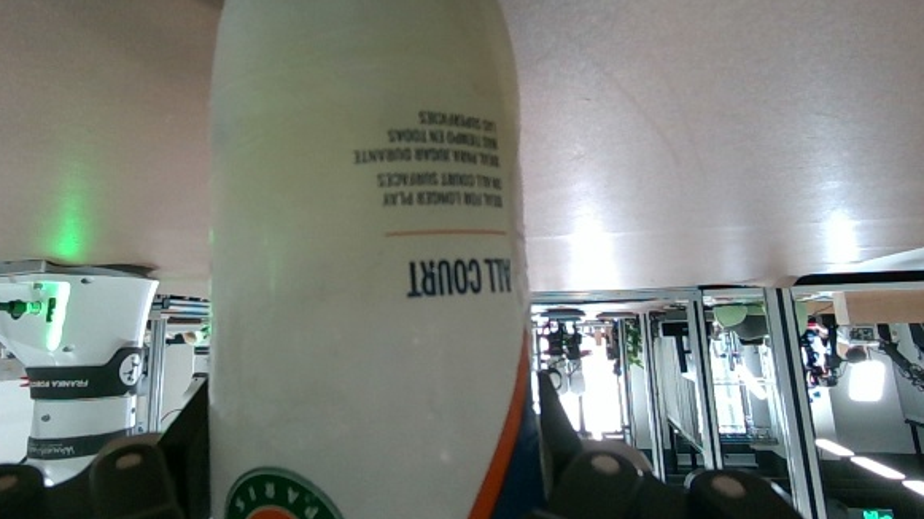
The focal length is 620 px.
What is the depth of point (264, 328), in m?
0.111
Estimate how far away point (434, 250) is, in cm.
11.2
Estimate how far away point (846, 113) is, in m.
0.255
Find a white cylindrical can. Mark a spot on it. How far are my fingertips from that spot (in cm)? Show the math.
Where the fingertips would meet: pixel (381, 415), depth ≈ 16.4 cm
White cylindrical can: pixel (371, 422), depth ≈ 10.4 cm
Ahead = object depth − fingertip depth = 10.4 − 16.4 = -6.0 cm
Right of the fingertips ≈ 0.2 cm
Down from the fingertips ≈ -2.1 cm
Total distance = √(ahead² + right² + down²) = √((-6.0)² + 0.2² + (-2.1)²) = 6.4 cm
